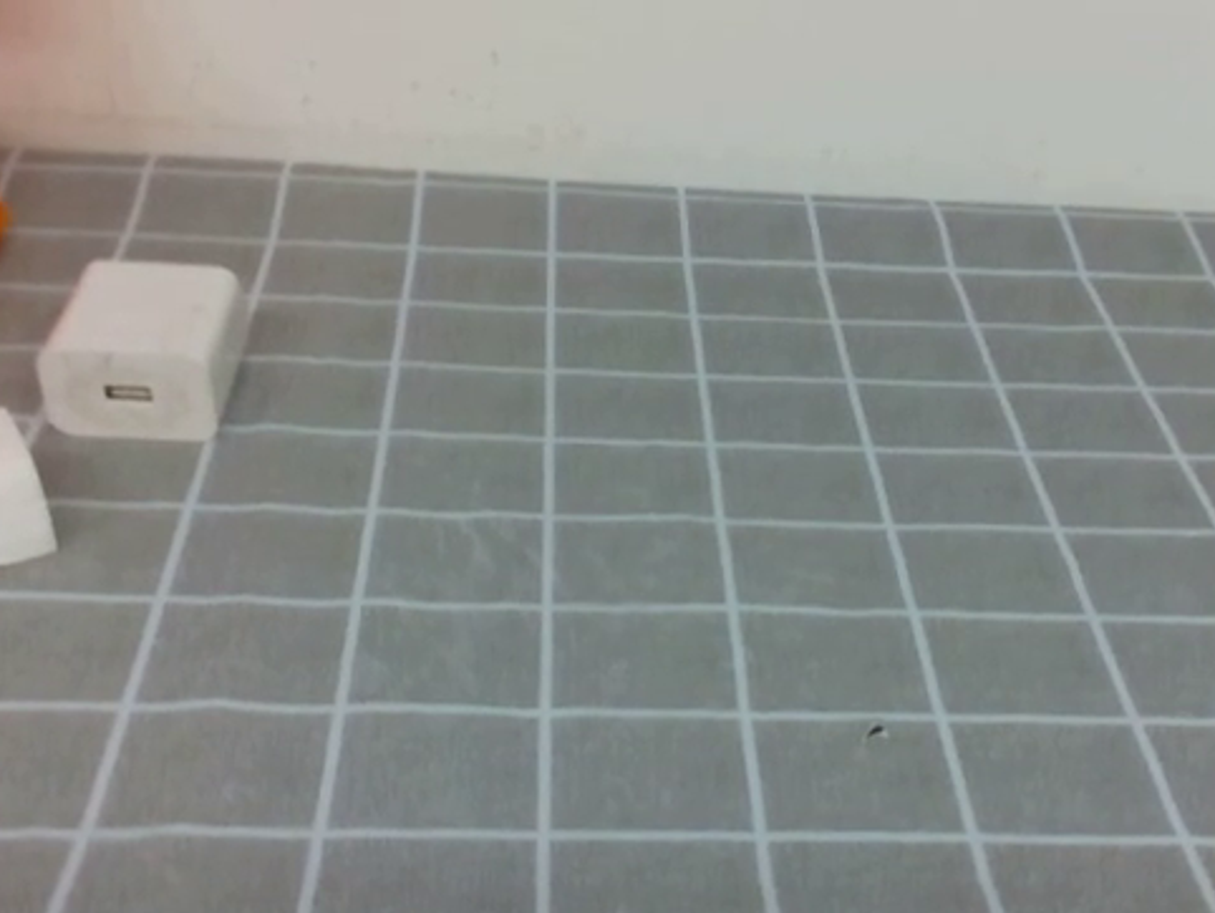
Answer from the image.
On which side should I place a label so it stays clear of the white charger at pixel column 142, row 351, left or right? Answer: right
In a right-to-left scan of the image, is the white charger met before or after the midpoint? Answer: after
